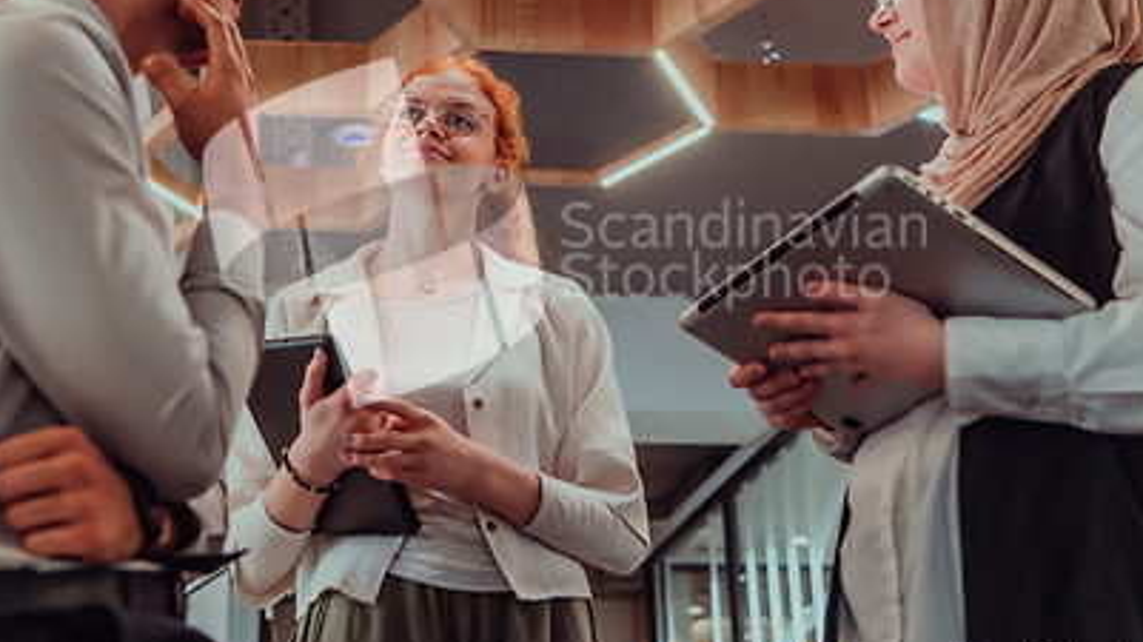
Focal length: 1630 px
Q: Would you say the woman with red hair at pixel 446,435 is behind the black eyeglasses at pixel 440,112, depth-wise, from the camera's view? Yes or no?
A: no
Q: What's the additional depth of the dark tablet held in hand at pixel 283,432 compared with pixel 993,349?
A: roughly 1.2ft
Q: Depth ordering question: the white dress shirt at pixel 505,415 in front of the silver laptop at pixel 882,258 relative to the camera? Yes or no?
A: no
